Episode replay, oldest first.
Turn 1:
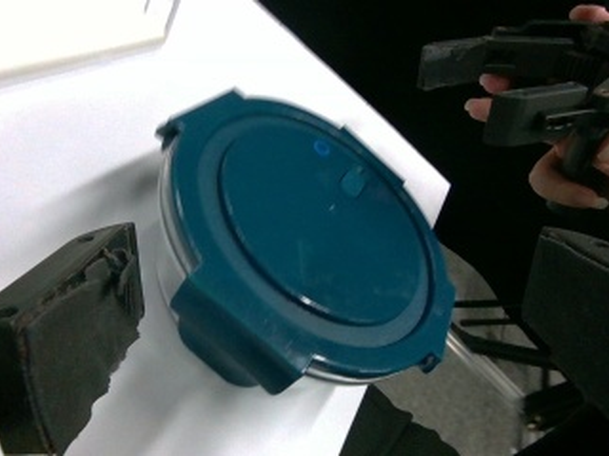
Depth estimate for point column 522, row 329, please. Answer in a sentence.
By my estimate, point column 522, row 329 is 1.329 meters from the camera.

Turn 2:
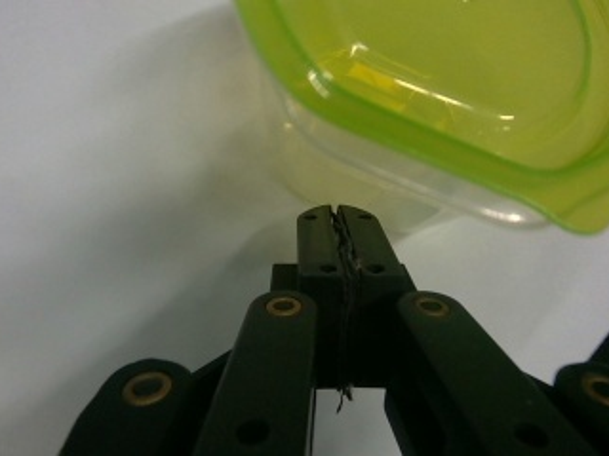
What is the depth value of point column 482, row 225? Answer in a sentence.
The camera sees point column 482, row 225 at a depth of 0.134 meters.

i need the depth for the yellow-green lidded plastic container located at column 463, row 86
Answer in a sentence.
Seen from the camera, the yellow-green lidded plastic container located at column 463, row 86 lies at a depth of 0.160 meters.

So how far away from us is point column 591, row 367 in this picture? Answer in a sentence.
The range from the camera to point column 591, row 367 is 0.061 meters.

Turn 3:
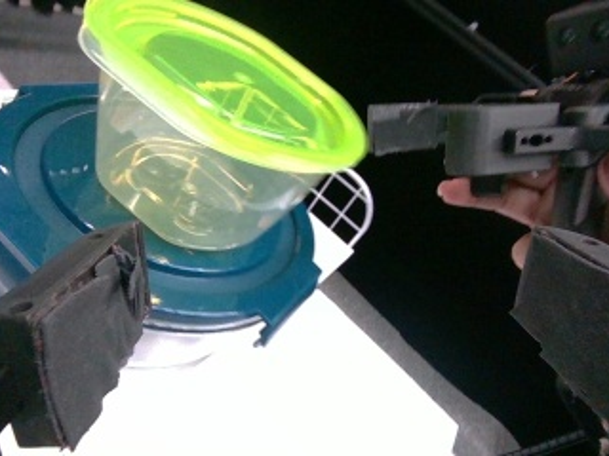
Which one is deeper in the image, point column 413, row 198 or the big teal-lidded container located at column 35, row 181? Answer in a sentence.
As for the big teal-lidded container located at column 35, row 181 and point column 413, row 198, the farther away is point column 413, row 198.

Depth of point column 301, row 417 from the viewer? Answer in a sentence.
Measured from the camera, point column 301, row 417 is 0.450 meters away.

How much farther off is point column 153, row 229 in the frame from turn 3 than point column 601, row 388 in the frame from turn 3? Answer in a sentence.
The distance from the camera to point column 153, row 229 in the frame from turn 3 minus the distance to point column 601, row 388 in the frame from turn 3 comes out to 0.087 meters.

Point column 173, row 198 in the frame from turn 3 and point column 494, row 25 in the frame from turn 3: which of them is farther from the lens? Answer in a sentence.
Of point column 173, row 198 in the frame from turn 3 and point column 494, row 25 in the frame from turn 3, the one farther from the camera is point column 494, row 25 in the frame from turn 3.

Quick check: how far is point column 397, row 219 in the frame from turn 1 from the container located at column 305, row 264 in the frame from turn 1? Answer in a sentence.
From point column 397, row 219 in the frame from turn 1 to the container located at column 305, row 264 in the frame from turn 1 it is 0.076 meters.

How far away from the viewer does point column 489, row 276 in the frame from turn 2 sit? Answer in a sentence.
The distance from the camera to point column 489, row 276 in the frame from turn 2 is 0.139 meters.

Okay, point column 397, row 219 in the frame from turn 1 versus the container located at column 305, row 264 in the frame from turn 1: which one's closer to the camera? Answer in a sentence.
Comparing how far point column 397, row 219 in the frame from turn 1 and the container located at column 305, row 264 in the frame from turn 1 are from the camera, the nearer is the container located at column 305, row 264 in the frame from turn 1.

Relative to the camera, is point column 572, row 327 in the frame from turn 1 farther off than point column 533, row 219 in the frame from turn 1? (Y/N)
N.

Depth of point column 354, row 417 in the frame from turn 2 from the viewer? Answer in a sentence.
The estimated depth of point column 354, row 417 in the frame from turn 2 from the camera is 0.108 meters.

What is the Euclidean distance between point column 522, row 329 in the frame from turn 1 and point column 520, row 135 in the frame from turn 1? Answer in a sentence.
As the crow flies, point column 522, row 329 in the frame from turn 1 to point column 520, row 135 in the frame from turn 1 is 1.340 meters.

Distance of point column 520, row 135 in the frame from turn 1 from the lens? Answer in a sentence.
Point column 520, row 135 in the frame from turn 1 is at a depth of 0.188 meters.

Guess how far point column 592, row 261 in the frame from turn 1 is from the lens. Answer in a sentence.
The distance between the camera and point column 592, row 261 in the frame from turn 1 comes out to 0.077 meters.

